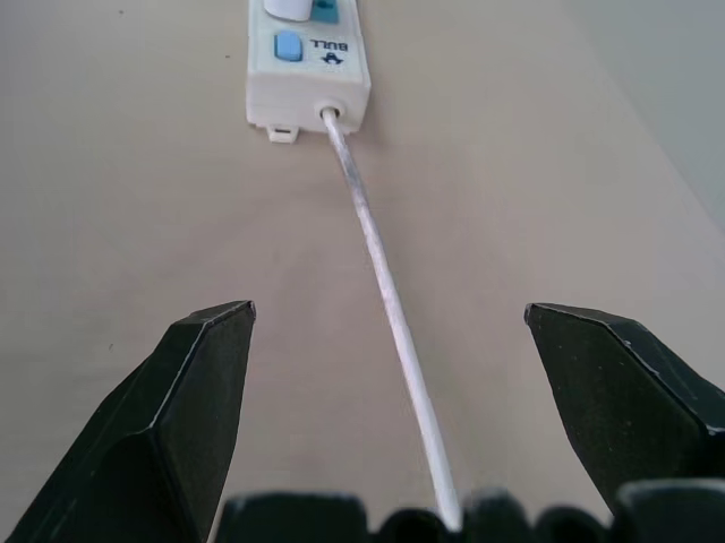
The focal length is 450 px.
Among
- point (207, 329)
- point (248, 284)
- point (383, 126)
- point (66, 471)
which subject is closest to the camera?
point (66, 471)

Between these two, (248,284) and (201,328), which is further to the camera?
(248,284)

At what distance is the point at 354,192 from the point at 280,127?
0.200 feet

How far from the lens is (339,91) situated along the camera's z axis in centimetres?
21.9

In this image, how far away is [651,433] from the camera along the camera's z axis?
0.065m

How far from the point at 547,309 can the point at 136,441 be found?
81 mm

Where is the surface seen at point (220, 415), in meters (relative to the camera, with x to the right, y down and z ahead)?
(-0.024, 0.025, 0.078)

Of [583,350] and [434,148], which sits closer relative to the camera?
[583,350]

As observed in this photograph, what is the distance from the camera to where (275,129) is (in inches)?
9.27

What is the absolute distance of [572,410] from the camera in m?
0.084

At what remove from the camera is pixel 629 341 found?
0.234 ft

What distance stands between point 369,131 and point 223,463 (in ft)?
0.747

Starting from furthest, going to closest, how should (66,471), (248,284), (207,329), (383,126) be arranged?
1. (383,126)
2. (248,284)
3. (207,329)
4. (66,471)

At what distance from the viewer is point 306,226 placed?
218mm

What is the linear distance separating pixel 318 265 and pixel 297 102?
83mm

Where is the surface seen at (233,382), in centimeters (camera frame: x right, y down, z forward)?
(-2.4, 2.2, 8.8)

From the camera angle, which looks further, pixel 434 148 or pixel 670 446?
pixel 434 148

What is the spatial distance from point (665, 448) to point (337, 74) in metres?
0.203

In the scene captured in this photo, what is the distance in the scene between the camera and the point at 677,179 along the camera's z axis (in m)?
0.348

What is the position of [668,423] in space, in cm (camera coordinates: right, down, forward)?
(4.4, 2.1, 6.2)

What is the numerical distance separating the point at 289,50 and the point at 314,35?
24 mm

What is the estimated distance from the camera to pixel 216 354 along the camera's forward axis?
0.078 m

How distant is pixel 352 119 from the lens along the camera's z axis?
23.2 centimetres
